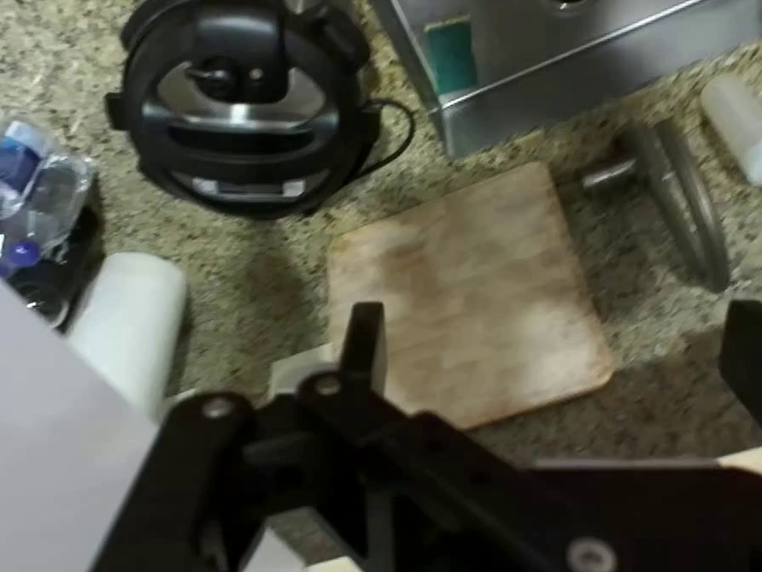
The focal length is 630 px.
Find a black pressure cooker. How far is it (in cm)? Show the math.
Pixel: (239, 101)
Edges: (138, 156), (353, 21)
Size in the image = √((353 - 138)² + (156 - 21)²) = 254 px
Real size ≈ 23.9 cm
Distance from the camera = focal length × real size / size in the image = 630 × 23.9 / 254 = 59.3 cm
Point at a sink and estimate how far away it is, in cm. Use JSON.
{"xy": [538, 101], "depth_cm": 98.1}
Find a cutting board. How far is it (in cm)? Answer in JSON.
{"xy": [463, 280], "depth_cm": 91.1}
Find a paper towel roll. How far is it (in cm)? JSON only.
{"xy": [133, 311], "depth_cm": 96.7}
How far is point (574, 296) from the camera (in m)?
0.828
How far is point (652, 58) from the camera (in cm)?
93.9
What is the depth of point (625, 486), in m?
0.092
